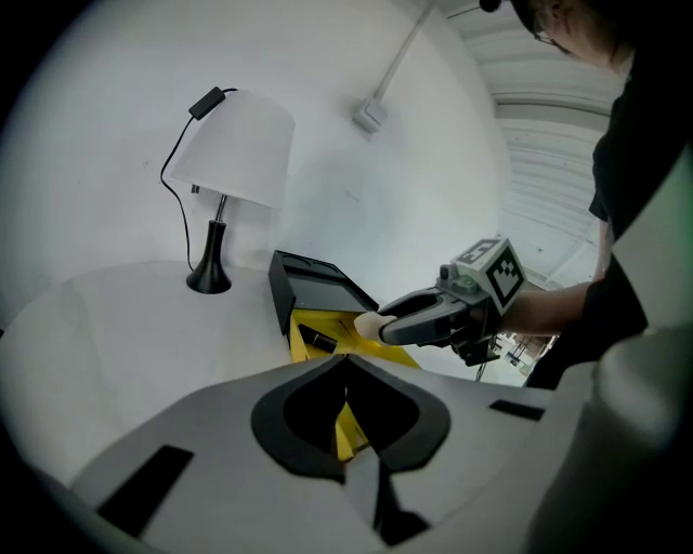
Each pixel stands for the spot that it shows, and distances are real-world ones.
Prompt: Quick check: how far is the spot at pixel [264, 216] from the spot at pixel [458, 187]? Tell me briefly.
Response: Estimated: 1029 millimeters.

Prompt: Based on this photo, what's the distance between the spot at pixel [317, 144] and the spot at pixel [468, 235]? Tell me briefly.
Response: Close to 1243 millimeters.

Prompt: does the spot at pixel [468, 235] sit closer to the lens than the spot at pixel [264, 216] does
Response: nope

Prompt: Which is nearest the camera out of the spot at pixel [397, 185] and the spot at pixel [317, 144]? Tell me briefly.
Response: Going with the spot at pixel [317, 144].

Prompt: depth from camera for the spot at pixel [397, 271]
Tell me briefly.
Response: 789 millimeters from the camera.

